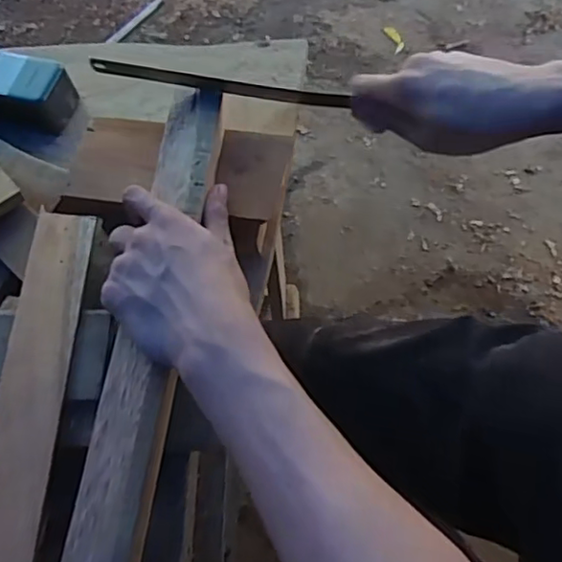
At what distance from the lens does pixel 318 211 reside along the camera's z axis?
50.62 inches

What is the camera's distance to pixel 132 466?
14.82 inches

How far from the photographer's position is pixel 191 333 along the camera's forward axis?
14.25 inches

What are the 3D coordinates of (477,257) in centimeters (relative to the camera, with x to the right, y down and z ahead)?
(39.2, -4.9, 121.4)

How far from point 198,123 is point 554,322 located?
91.0cm

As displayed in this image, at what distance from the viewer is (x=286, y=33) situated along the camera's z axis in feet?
4.99

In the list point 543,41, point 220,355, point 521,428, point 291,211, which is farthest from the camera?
point 543,41

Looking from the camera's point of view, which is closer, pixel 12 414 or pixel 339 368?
pixel 12 414

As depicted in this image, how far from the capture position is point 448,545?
0.29m

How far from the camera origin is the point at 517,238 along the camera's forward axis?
1.23m

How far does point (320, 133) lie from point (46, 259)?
0.98 m

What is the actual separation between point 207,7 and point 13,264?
1.27 metres

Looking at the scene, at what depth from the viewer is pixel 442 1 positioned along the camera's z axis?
1.54 metres

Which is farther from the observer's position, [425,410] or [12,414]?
[425,410]

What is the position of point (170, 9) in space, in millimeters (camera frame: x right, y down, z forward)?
(-289, -714, 1544)

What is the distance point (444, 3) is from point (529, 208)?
25.15 inches

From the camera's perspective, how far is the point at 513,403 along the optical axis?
45.2cm

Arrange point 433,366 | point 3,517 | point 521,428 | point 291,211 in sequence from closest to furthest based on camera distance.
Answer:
point 3,517, point 521,428, point 433,366, point 291,211

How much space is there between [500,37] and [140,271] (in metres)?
1.40

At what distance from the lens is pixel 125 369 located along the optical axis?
405mm

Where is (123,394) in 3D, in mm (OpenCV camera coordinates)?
(-102, 73, 399)

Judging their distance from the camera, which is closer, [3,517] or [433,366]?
[3,517]

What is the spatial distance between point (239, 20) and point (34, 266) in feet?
4.17
